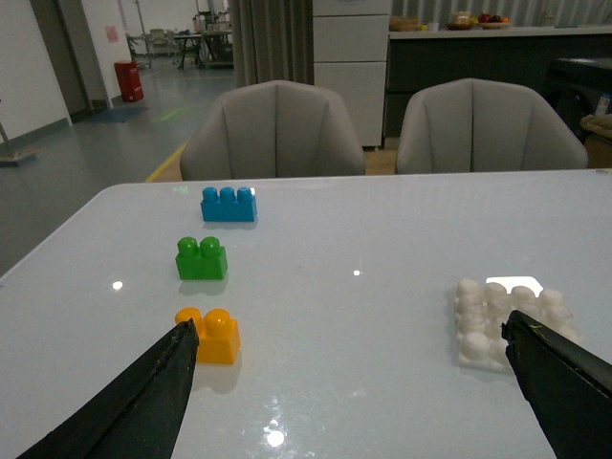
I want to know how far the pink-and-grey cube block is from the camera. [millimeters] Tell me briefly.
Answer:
I can't spot any pink-and-grey cube block.
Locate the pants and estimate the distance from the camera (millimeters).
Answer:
No pants in view, so I can't say.
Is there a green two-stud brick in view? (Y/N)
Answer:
Y
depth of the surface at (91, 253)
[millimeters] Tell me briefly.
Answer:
From the viewpoint of this photo, the surface at (91, 253) is 629 millimeters away.
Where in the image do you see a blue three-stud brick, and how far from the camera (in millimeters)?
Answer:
(228, 204), 685 millimeters
